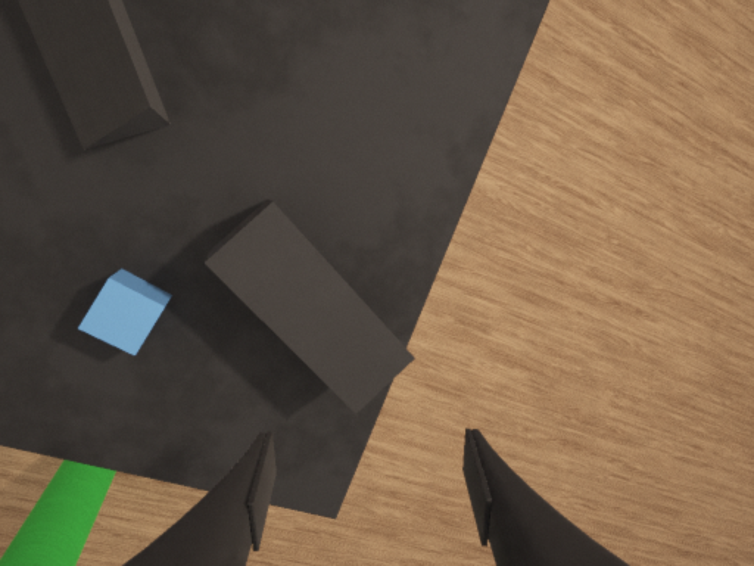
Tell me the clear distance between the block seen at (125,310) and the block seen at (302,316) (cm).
2.7
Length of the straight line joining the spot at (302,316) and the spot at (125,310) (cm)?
7.2
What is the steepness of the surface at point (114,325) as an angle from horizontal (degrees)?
0
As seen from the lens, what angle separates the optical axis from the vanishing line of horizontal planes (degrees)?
72
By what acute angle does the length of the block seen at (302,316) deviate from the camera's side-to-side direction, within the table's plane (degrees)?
49
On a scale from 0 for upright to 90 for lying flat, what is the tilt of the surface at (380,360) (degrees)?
90
